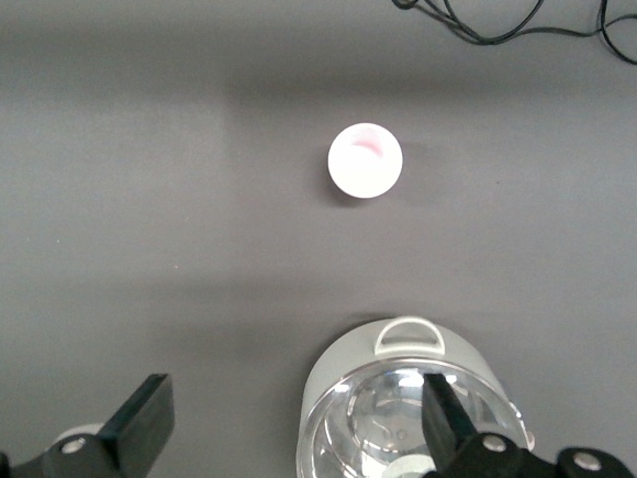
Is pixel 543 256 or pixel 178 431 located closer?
pixel 543 256

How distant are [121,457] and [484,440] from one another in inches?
3.84

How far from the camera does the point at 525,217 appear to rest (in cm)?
52.8

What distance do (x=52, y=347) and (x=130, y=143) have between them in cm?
30.7

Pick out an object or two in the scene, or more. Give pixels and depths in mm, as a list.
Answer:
- pink cup (366,158): 523 mm
- white pot (402,414): 549 mm

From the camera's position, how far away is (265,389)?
57.8cm

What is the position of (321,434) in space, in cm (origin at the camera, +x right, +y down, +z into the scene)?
(0.3, 22.2, 48.0)

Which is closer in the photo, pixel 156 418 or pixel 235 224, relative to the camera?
pixel 156 418

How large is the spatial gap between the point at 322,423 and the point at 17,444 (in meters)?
0.468

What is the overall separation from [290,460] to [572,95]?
1.967 ft

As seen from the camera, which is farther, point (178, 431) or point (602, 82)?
point (178, 431)

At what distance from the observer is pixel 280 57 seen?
1.700 feet

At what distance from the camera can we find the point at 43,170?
553 mm

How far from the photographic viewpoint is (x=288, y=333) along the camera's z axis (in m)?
0.565

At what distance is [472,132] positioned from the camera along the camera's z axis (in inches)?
20.42

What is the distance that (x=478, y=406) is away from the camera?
18.48 inches

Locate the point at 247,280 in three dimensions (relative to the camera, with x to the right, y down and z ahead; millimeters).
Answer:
(-93, 55, 558)

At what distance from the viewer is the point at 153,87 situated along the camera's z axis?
530 millimetres
